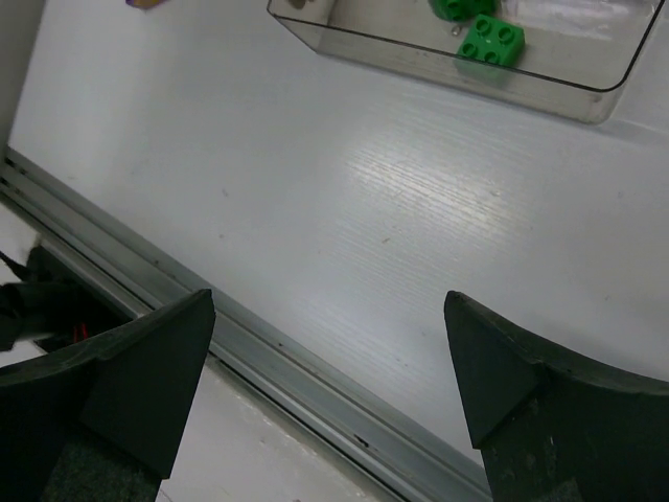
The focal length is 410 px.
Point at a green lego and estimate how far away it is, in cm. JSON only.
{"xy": [496, 42], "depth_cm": 25.8}
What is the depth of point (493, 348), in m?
0.10
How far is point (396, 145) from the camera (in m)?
0.31
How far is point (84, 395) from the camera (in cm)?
7.7
